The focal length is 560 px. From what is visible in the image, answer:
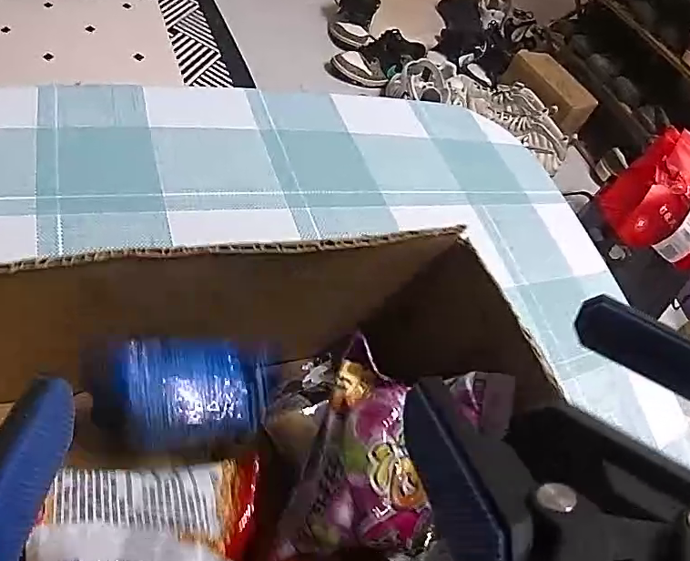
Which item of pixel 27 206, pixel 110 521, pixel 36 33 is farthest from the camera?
pixel 36 33

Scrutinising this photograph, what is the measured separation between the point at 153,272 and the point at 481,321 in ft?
0.468

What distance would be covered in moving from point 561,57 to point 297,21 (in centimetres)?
90.3

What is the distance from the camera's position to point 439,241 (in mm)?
247

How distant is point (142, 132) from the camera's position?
0.366m

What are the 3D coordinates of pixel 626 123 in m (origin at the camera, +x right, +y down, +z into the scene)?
(0.891, -0.454, 1.532)

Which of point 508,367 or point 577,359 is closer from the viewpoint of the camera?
point 508,367

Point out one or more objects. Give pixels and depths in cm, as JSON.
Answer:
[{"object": "blue bottle", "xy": [177, 392], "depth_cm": 20.1}, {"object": "noodle packet", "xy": [135, 511], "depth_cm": 17.2}, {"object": "cardboard box", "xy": [161, 284], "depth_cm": 18.7}]

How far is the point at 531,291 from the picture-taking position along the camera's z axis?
17.28 inches

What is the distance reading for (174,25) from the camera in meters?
1.295

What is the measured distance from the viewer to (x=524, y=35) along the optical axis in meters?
1.850

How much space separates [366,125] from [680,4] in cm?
155.6

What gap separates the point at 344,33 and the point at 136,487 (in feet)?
4.991

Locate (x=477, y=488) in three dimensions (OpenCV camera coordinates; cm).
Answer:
(2.2, 3.3, 8.5)

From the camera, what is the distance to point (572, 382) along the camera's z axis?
388mm

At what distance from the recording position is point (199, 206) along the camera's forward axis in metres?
0.351

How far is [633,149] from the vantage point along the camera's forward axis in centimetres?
154.5

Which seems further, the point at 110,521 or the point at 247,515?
the point at 247,515
